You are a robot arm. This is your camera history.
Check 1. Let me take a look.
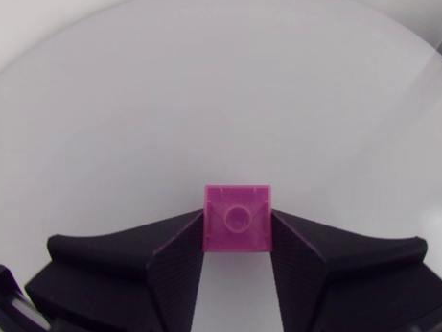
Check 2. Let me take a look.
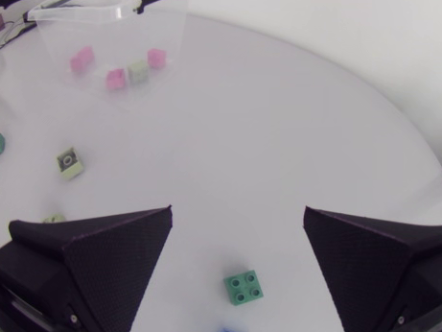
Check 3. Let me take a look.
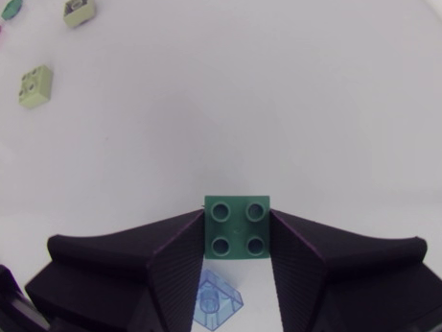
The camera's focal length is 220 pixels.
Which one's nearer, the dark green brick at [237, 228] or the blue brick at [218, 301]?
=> dark green brick
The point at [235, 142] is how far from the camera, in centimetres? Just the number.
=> 15.4
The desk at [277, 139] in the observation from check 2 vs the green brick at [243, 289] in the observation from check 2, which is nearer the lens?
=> green brick
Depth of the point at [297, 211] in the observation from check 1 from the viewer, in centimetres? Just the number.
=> 12.1
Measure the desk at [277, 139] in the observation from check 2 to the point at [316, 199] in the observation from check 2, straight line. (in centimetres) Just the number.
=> 10.7
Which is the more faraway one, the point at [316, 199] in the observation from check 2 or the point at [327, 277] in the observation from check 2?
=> point at [316, 199] in the observation from check 2
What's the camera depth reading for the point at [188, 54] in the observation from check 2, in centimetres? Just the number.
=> 41.9
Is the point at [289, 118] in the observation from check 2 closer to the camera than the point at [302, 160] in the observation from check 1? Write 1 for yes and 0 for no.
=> 0
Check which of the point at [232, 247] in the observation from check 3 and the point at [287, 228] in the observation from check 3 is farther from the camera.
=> point at [232, 247] in the observation from check 3
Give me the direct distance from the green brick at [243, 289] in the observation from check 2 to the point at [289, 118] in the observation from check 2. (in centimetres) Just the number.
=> 27.4
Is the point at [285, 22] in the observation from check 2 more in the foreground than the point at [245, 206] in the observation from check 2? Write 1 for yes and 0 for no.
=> 0
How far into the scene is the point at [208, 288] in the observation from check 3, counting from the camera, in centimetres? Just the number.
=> 12.4
